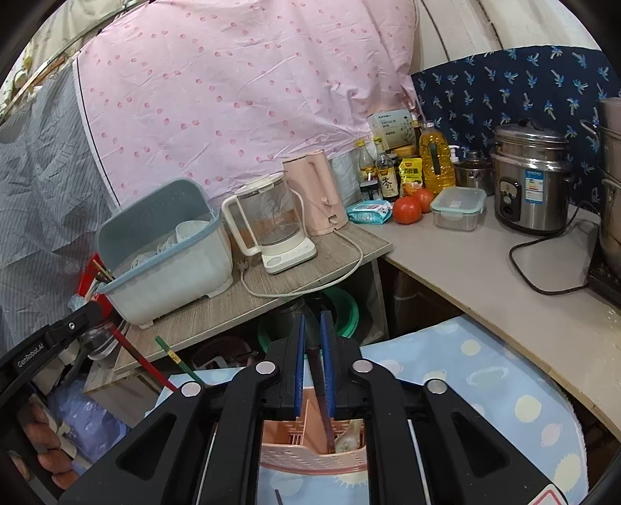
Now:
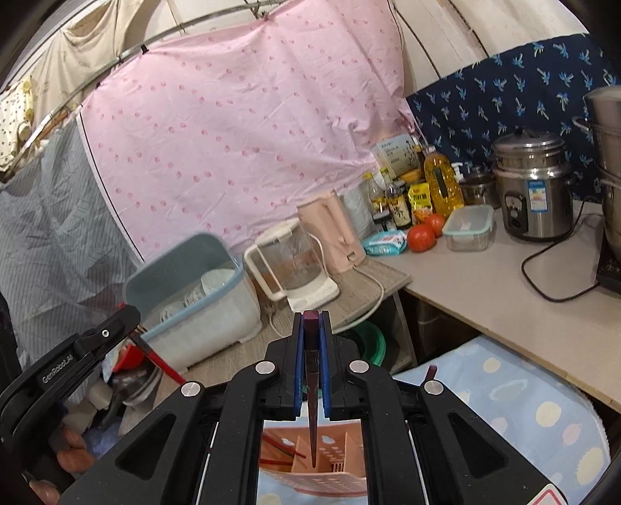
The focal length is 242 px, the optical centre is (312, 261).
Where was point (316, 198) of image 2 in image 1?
[303, 155]
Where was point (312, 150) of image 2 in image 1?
[306, 109]
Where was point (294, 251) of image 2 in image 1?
[274, 209]
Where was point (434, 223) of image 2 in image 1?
[423, 198]
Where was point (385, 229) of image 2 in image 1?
[371, 198]
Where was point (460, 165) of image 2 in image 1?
[457, 148]
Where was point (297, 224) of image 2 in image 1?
[280, 177]
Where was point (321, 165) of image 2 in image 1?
[313, 126]
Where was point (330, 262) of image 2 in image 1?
[310, 222]
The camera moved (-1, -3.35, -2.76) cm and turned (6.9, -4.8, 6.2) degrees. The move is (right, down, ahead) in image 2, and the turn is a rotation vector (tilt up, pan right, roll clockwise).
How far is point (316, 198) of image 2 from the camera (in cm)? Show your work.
Match in image 1: (303, 155)
Lens distortion: too large to triangulate
Depth by eye ~ 67.0 cm
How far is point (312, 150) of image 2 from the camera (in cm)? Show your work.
Match in image 1: (306, 109)
Lens distortion: too large to triangulate
Depth by eye ~ 80.9 cm
